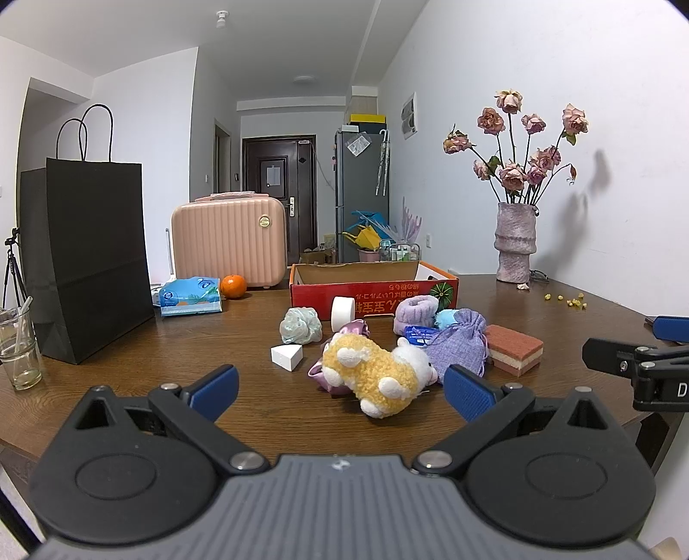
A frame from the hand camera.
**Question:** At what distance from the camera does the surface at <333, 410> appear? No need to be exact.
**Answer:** Roughly 32 cm.

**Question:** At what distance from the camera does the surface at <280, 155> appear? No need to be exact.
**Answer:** Roughly 468 cm.

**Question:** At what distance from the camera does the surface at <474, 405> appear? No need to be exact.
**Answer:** Roughly 11 cm.

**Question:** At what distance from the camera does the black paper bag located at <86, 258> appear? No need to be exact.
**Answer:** Roughly 40 cm.

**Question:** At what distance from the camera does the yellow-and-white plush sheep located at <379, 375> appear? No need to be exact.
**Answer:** Roughly 29 cm.

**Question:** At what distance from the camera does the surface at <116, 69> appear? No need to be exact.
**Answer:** Roughly 218 cm.

